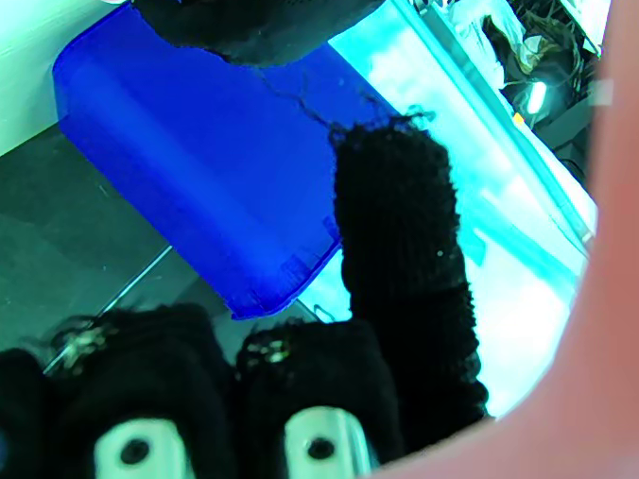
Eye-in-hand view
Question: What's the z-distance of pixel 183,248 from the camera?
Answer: 49.8 cm.

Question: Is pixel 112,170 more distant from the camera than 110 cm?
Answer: No.

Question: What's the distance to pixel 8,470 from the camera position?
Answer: 6.8 cm.

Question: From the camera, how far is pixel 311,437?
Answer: 7.3 cm.

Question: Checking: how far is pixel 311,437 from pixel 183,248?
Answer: 44.4 cm.

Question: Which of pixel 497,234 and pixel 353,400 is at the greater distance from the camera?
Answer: Pixel 497,234.

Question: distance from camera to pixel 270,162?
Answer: 42.0 cm.

